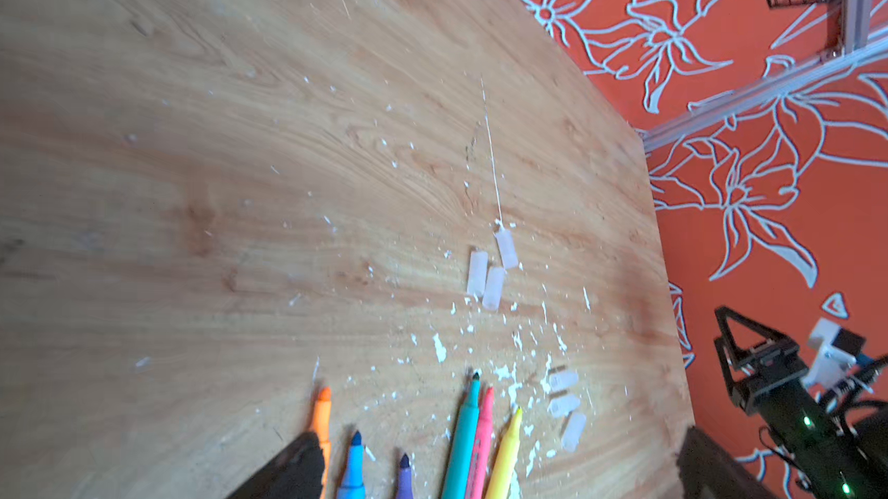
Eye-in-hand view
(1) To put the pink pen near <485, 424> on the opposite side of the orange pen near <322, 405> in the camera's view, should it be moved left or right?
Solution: Left
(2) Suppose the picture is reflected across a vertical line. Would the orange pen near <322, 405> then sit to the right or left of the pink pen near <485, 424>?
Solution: Right
